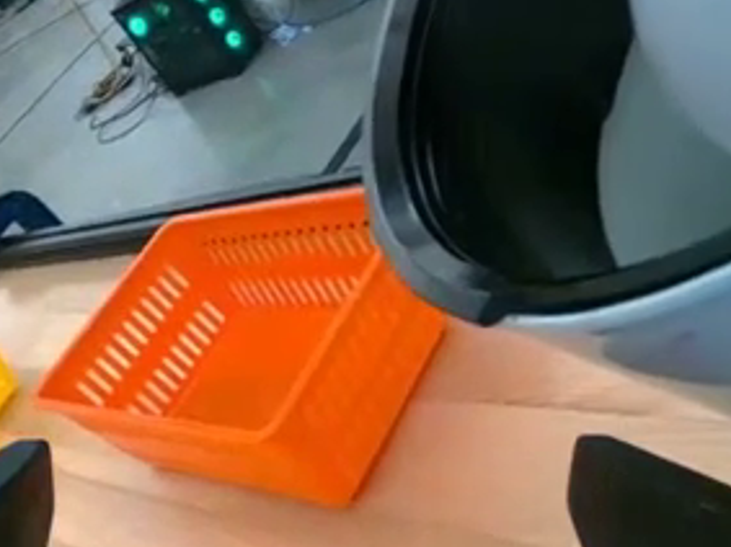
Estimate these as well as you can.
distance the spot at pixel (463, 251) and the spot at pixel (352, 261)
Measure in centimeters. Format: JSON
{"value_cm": 23.4}
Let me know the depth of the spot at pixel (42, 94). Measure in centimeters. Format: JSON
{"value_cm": 447.4}
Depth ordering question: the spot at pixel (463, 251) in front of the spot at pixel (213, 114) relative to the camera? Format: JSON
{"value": true}
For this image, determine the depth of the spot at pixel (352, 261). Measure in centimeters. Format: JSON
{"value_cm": 33.4}
